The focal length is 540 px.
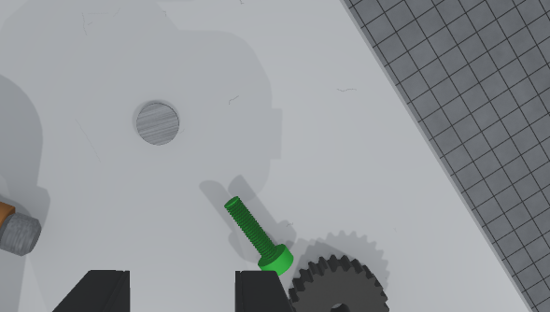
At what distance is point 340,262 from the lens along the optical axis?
0.25 m

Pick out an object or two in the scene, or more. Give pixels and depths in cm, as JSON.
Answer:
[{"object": "bolt", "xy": [260, 239], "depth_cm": 23.5}, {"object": "coin", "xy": [158, 123], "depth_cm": 23.0}]

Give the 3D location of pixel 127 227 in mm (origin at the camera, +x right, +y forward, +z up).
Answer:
(-67, 240, -32)

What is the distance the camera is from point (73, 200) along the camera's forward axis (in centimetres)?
23.5

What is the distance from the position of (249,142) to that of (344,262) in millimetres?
70

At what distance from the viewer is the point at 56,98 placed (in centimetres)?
22.6

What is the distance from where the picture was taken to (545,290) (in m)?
1.10

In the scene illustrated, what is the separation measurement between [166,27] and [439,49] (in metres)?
0.85

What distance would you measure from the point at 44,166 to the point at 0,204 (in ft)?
0.08

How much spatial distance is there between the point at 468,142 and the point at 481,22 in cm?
21.9

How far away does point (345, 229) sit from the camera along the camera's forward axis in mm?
250

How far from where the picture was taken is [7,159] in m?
0.23

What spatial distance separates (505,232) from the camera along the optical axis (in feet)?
3.51

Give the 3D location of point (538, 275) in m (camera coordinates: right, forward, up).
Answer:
(0.518, 1.094, -0.234)

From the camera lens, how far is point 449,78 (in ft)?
3.28
